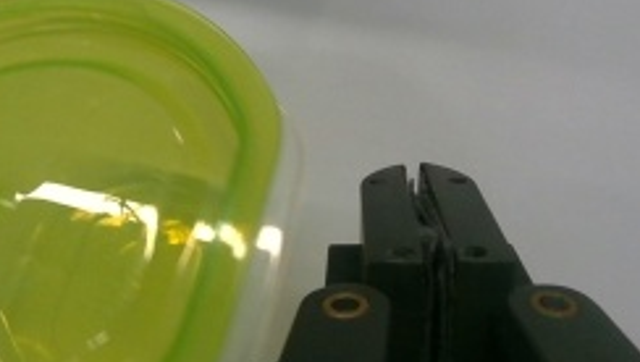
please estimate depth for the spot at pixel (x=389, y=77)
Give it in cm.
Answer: 18.3 cm.
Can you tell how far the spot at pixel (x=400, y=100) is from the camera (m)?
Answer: 0.178 m.
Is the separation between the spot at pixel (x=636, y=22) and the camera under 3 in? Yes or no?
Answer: No.
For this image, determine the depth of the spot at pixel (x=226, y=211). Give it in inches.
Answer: 6.4 in.
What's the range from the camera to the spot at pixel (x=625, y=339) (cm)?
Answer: 6.2 cm.
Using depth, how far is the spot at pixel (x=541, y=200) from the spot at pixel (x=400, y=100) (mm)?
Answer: 53 mm.
